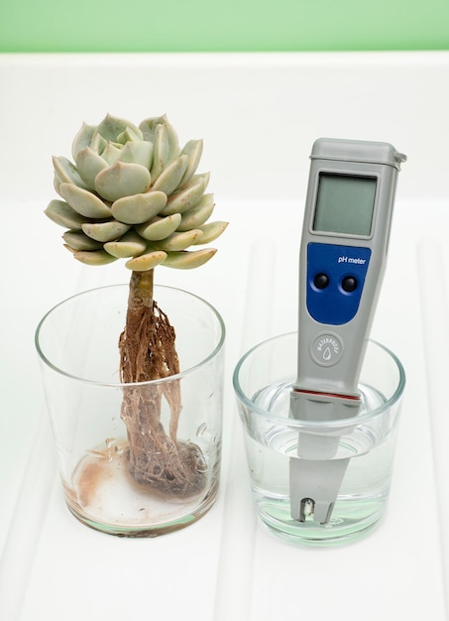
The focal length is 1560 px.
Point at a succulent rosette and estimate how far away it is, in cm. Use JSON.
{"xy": [135, 197], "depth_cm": 64.5}
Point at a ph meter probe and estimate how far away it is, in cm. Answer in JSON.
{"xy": [337, 305], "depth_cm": 69.6}
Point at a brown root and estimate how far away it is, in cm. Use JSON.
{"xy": [147, 399], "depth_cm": 70.1}
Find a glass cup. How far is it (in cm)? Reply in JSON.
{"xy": [113, 430], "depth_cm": 72.8}
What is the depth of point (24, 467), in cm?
77.7
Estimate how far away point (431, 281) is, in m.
0.914
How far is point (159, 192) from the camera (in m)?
0.649
